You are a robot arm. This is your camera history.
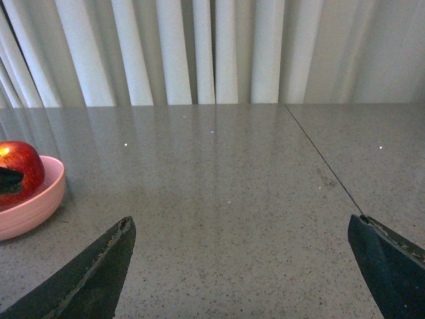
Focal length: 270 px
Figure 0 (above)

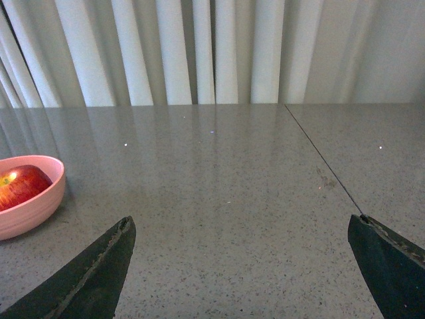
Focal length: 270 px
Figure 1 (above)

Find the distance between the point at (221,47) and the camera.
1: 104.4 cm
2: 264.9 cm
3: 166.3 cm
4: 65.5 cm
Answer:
4
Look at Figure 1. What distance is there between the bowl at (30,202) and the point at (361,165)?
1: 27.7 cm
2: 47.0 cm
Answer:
2
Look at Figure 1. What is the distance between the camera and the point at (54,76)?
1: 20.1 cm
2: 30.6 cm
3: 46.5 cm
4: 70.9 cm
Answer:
4
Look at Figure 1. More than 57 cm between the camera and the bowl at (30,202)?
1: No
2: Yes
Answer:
1
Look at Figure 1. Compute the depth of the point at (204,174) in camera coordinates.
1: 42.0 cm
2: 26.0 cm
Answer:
1
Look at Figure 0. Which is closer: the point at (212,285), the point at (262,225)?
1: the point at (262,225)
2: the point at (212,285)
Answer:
2
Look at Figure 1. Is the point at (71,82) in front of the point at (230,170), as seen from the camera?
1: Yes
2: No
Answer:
2
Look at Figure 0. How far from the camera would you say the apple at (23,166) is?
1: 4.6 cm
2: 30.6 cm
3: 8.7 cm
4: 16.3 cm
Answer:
2
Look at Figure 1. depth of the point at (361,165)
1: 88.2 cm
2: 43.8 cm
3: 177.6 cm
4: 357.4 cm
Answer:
2
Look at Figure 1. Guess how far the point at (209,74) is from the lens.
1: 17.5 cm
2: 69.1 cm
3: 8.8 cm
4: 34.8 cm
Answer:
2
